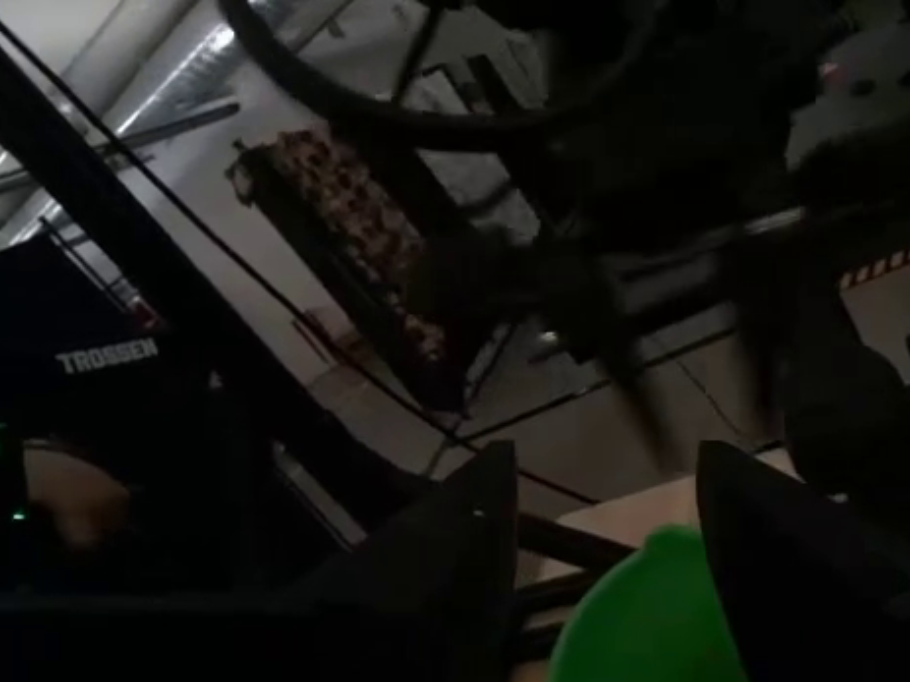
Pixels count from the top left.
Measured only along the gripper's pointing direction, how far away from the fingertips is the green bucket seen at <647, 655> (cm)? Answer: Approx. 22.4 cm
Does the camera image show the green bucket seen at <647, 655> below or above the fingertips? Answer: Below
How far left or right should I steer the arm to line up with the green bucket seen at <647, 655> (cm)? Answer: Right: 5.1 cm
